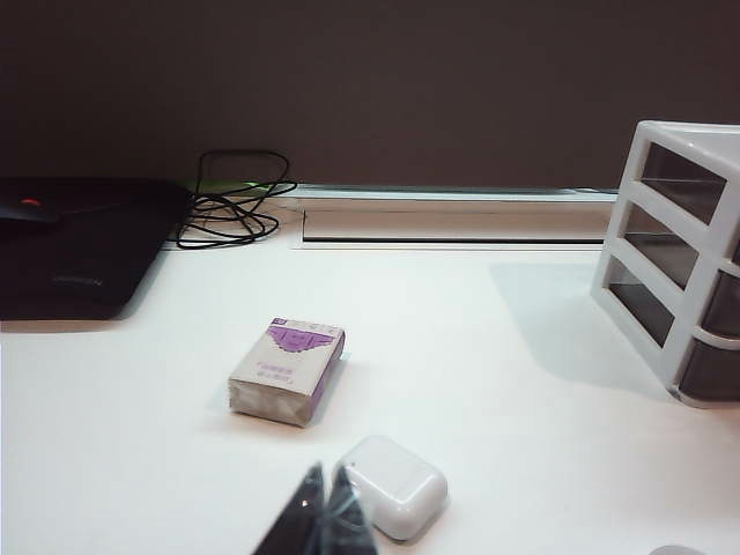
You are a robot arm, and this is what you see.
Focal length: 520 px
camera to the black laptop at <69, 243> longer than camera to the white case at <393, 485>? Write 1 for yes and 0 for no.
1
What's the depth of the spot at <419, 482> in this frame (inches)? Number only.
10.7
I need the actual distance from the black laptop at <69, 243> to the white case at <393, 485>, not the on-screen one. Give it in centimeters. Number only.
38.6
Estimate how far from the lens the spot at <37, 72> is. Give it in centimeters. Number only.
59.5
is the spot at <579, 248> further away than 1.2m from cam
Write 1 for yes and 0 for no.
0
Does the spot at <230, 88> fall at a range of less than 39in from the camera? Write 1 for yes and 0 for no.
1
